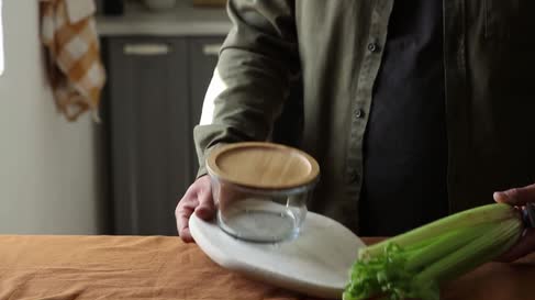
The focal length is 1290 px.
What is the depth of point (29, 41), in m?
2.759
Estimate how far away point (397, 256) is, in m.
1.496
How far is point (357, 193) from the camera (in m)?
1.981
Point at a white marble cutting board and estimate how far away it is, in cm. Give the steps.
Location: (288, 258)
Edges: (198, 245), (352, 263)
Apparent span = √((352 − 198)² + (263 − 245)²) = 155 px
True span ≈ 19.3 cm
Distance = focal length × true span / apparent span = 1290 × 19.3 / 155 = 160.6 cm
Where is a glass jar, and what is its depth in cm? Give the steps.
Location: (262, 190)
Edges: (208, 169), (307, 208)
Apparent span = √((307 − 208)² + (208 − 169)²) = 106 px
True span ≈ 13.4 cm
Distance = focal length × true span / apparent span = 1290 × 13.4 / 106 = 163.1 cm
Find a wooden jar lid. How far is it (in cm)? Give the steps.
Location: (263, 165)
Edges: (208, 160), (319, 170)
Apparent span = √((319 − 208)² + (170 − 160)²) = 111 px
True span ≈ 14.1 cm
Distance = focal length × true span / apparent span = 1290 × 14.1 / 111 = 163.9 cm
